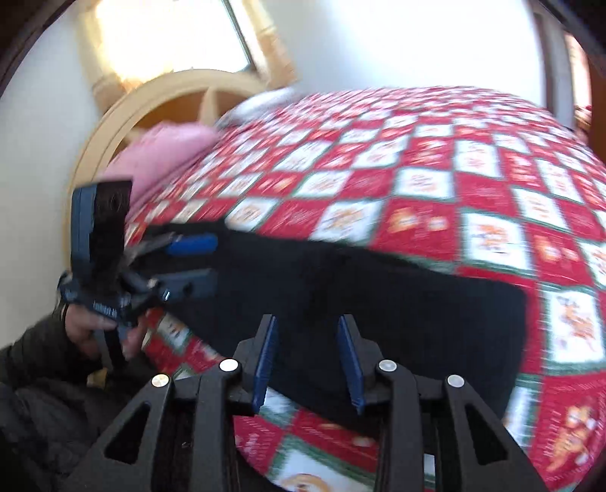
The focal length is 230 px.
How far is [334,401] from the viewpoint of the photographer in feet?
0.487

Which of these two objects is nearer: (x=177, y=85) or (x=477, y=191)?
(x=477, y=191)

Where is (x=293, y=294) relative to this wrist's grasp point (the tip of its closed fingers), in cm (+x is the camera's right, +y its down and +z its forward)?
(-1.2, -0.4, 8.7)

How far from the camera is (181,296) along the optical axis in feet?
0.470

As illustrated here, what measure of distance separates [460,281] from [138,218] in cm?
82.2

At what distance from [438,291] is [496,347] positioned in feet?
0.224

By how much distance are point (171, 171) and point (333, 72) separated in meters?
2.016

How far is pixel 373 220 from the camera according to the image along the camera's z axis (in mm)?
266

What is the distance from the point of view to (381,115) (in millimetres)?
581

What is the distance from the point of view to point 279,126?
0.775 meters

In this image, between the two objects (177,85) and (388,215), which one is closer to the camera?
(388,215)

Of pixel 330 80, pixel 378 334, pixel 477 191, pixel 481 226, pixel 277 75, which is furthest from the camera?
pixel 330 80

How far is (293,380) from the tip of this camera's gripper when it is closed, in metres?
0.074

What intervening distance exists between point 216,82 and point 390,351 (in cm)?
170.8

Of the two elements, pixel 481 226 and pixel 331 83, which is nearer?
pixel 481 226

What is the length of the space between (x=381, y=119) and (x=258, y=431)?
726 millimetres

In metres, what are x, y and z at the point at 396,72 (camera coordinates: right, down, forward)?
(0.840, -1.738, 1.503)

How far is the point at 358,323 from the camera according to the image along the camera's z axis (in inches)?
6.94

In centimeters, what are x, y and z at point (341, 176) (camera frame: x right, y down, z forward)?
(6.1, -14.3, 37.5)

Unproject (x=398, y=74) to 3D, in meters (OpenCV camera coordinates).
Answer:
(0.859, -1.722, 1.510)

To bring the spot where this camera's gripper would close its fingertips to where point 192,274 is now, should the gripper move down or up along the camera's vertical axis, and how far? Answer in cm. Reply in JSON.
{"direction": "up", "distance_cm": 2.6}

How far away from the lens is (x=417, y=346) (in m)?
0.145

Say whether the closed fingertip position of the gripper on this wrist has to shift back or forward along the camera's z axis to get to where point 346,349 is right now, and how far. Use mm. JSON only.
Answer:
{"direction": "back", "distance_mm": 39}

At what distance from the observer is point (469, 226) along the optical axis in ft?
0.695

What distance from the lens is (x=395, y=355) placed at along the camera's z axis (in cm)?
14.8

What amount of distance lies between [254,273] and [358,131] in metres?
0.483

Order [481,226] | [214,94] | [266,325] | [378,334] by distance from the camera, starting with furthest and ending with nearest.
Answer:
[214,94], [481,226], [378,334], [266,325]
